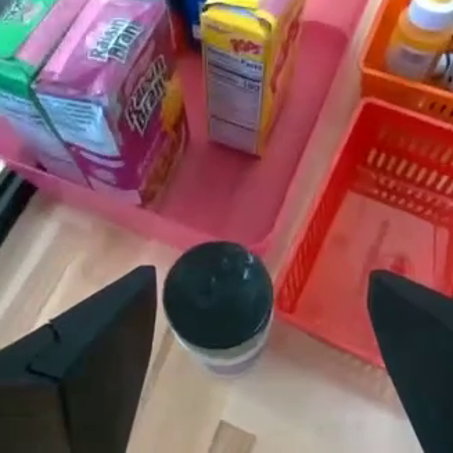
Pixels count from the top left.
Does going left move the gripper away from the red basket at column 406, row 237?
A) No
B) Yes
B) Yes
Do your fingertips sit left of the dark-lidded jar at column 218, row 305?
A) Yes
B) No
B) No
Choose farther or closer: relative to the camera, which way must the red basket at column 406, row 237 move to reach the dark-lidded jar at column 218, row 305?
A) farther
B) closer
B) closer
